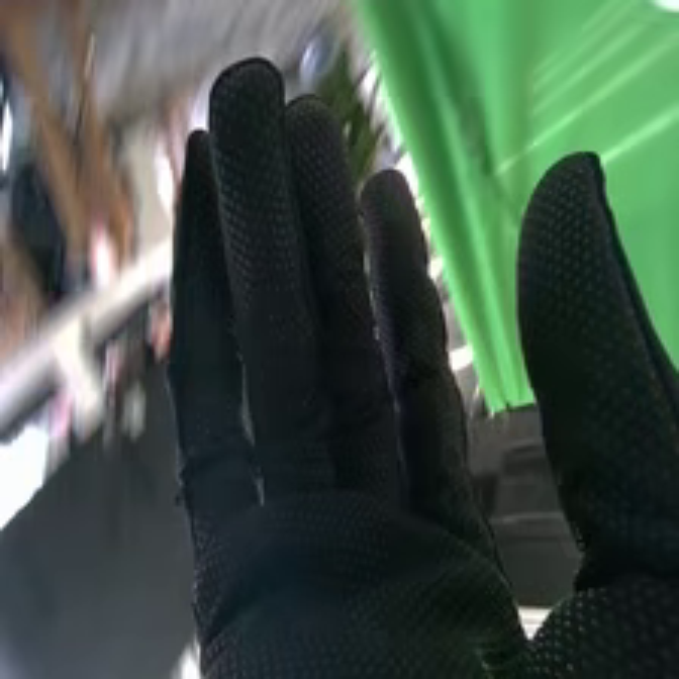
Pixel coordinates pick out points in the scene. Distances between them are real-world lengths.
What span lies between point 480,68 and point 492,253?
45.4 cm

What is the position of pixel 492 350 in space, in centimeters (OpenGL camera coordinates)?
(72.9, -3.6, -166.4)

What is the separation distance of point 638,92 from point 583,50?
0.582 feet

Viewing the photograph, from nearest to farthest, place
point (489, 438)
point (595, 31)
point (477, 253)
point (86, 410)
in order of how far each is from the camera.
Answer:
point (86, 410)
point (595, 31)
point (477, 253)
point (489, 438)

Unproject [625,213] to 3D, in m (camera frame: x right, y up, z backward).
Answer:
(1.001, 0.246, -1.200)

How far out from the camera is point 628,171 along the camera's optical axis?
1.15 metres

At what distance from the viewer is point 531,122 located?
1233 millimetres

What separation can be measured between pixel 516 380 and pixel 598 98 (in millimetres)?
779

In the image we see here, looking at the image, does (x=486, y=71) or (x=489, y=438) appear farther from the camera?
(x=489, y=438)

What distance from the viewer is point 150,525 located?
72.6 cm

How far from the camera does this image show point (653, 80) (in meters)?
1.04

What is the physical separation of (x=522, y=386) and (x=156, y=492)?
1.57m

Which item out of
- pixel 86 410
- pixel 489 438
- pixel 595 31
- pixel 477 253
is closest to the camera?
pixel 86 410

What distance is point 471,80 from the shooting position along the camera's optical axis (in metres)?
1.28

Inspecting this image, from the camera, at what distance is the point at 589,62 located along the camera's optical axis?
1.09 meters

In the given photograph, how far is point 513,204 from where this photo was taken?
137.7cm

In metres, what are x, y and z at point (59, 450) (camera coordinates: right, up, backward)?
(-0.561, -0.126, -0.671)

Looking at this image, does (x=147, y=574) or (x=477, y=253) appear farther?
(x=477, y=253)

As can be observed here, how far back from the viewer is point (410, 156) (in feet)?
4.76

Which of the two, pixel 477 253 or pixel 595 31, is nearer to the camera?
pixel 595 31

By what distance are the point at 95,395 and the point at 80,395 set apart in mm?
27

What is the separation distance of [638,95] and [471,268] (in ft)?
2.15

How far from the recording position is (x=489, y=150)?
1.34 m
